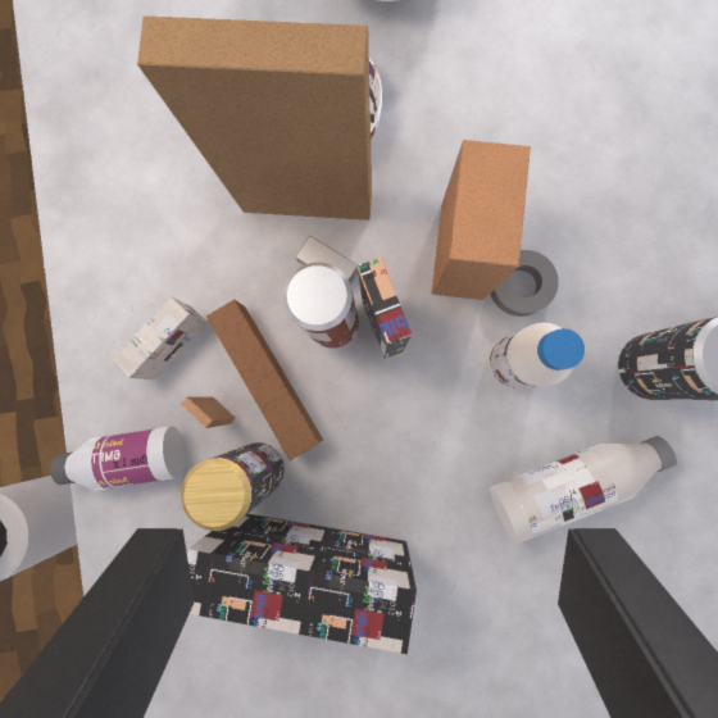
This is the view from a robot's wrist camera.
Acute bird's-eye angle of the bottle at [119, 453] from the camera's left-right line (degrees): 9
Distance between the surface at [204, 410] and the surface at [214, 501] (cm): 10.1
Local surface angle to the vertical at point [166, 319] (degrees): 90
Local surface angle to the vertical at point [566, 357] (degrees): 90
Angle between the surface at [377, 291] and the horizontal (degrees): 0
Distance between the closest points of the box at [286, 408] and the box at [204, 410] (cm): 3.4
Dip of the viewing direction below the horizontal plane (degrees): 85
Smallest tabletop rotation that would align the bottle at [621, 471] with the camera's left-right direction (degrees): 22
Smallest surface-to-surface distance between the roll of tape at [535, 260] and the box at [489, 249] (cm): 0.5
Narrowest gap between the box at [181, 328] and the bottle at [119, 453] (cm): 5.0
